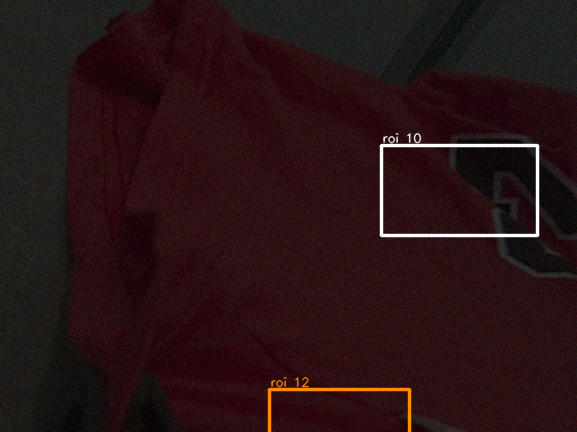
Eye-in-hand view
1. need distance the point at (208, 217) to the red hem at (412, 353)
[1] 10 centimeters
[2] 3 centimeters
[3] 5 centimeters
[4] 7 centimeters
4
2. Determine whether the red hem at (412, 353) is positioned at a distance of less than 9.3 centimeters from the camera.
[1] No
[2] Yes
1
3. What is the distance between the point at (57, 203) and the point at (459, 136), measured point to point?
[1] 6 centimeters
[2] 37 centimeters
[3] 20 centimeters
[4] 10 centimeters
3
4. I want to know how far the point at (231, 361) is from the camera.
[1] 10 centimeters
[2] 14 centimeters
2
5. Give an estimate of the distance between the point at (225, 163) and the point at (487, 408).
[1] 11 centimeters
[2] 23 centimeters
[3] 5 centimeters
1
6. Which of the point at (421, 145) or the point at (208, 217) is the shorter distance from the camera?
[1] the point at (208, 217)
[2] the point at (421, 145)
1
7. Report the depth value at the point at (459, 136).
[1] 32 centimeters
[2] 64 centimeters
1
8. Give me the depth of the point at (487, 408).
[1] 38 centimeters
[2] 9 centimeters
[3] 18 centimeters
3
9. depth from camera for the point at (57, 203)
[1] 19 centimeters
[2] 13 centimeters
1
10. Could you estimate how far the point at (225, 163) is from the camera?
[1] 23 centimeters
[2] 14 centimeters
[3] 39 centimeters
1
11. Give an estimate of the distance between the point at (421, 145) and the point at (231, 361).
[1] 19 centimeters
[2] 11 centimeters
1
